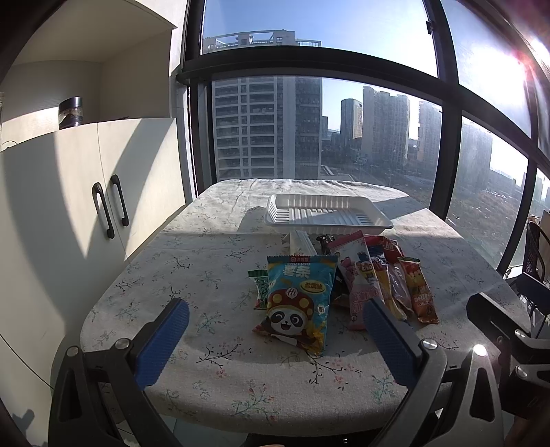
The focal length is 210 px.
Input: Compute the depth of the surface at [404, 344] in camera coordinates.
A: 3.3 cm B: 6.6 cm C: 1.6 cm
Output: B
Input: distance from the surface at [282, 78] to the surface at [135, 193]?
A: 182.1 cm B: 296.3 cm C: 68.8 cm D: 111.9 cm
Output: C
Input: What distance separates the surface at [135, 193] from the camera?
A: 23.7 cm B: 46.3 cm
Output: B
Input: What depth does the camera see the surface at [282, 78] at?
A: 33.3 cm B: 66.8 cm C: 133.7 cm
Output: B
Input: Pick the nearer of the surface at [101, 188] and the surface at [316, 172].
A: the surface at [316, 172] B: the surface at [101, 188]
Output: B
